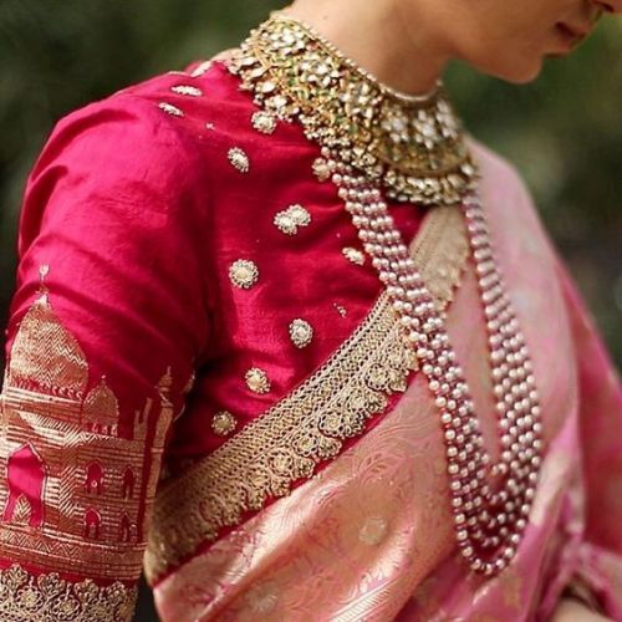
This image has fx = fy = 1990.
[INFO] true length of the layered pearl necklace at 421,319 (m): 0.39
[INFO] depth at the layered pearl necklace at 421,319 (m): 1.34
